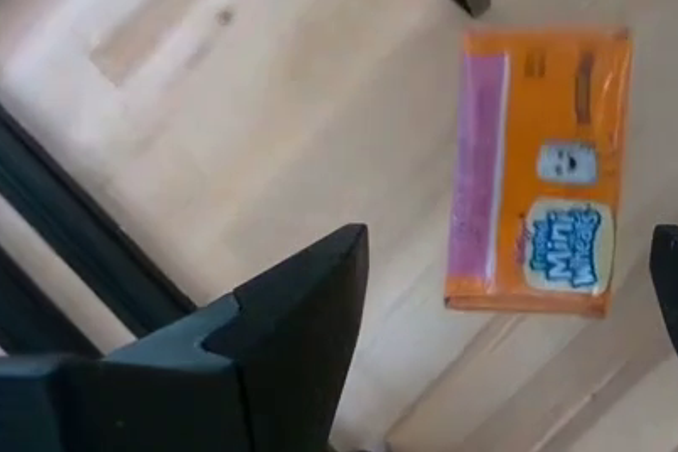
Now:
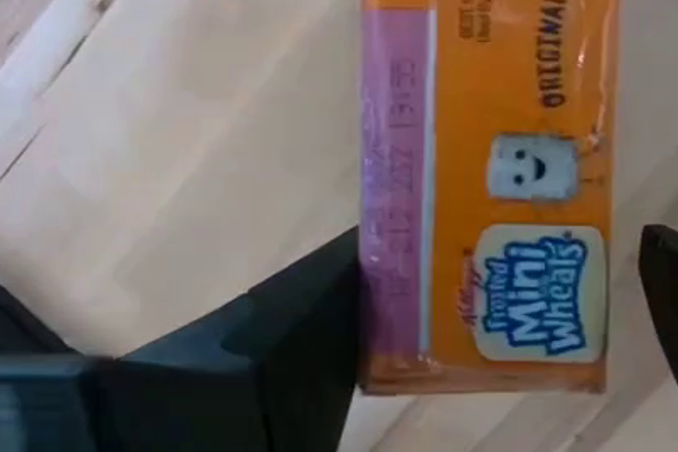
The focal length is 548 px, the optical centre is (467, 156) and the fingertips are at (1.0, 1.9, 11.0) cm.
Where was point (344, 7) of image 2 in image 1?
[425, 29]
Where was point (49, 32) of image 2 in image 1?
[182, 38]
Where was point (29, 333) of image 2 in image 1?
[153, 279]
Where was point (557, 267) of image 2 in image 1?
[581, 229]
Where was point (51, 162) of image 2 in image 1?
[180, 142]
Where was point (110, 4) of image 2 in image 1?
[232, 19]
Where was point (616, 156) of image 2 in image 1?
[625, 158]
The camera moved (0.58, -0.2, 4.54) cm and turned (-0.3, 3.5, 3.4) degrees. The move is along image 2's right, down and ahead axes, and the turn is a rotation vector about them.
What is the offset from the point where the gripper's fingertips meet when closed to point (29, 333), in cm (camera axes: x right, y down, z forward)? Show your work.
Same point in image 1: (153, 279)
Lens distortion: small
With the camera's turn undone = (153, 279) rotated by (0.3, -3.5, -3.4) degrees = (116, 301)
Shift in x = 116 - 29 = 87 px
Pixels from centre = 116 - 467 = -351 px
Depth = (focal length * move right - pixels from centre * move ahead) / shift = (548 * 0.58 - (-351) * 4.54) / 87 = (317.84 - (-1593.54)) / 87 = 1911.38 / 87 = 22.0 cm
Right of the camera ~ -17.8 cm
Down from the camera ~ 7.2 cm
From the fingertips = (right, down, depth) - fingertips = (-17.8, 7.2, 22.0) - (1.0, 1.9, 11.0) = (-18.8, 5.3, 11.0) cm
Between the fingers? no
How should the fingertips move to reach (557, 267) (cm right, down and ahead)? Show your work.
Same point in image 1: (581, 229)
Lens distortion: small
With the camera's turn undone = (581, 229) rotated by (0.3, -3.5, -3.4) degrees = (550, 219)
Shift in y = 219 - 267 = -48 px
Pixels from centre = 219 - 156 = 63 px
Depth = (focal length * move down - pixels from centre * move ahead) / shift = (548 * (-0.2) - 63 * 4.54) / (-48) = (-109.6 - 286.02) / (-48) = -395.62 / (-48) = 8.2 cm
Right of the camera = (x - centre x) * depth / focal length = (557 - 467) * 8.2 / 548 = 1.3 cm
Down from the camera = (y - centre y) * depth / focal length = (267 - 156) * 8.2 / 548 = 1.7 cm
From the fingertips = (right, down, depth) - fingertips = (1.3, 1.7, 8.2) - (1.0, 1.9, 11.0) = (0.3, -0.2, -2.8) cm
Between the fingers? maybe
